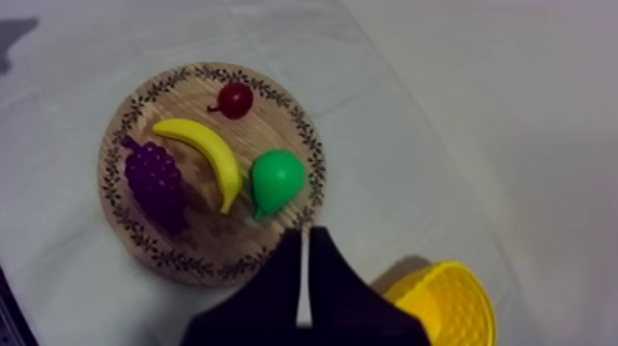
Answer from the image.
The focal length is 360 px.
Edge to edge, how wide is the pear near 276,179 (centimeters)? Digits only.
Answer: 6.5
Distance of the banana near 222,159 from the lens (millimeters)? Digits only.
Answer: 428
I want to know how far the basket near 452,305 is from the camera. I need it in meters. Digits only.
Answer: 0.490
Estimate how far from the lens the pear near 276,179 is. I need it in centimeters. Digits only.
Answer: 42.2
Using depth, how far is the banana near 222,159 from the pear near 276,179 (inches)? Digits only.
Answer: 2.9
